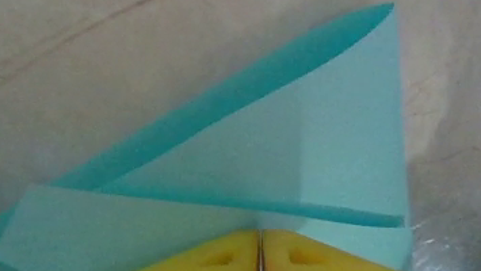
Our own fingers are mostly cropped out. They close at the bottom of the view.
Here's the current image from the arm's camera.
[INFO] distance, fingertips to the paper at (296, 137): 24 millimeters
